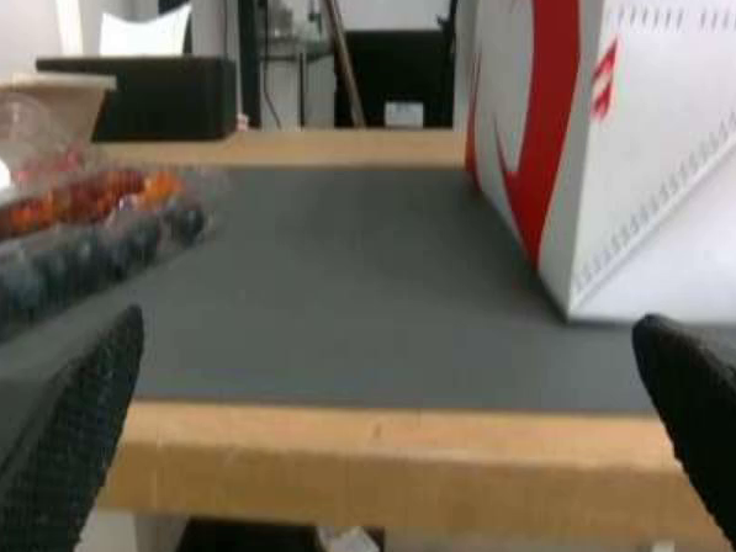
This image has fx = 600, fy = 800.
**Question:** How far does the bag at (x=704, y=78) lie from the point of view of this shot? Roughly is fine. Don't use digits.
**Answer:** Twenty-five centimetres

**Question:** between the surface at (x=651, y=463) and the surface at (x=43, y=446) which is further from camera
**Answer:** The surface at (x=651, y=463)

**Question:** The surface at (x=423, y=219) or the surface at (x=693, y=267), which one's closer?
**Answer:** The surface at (x=693, y=267)

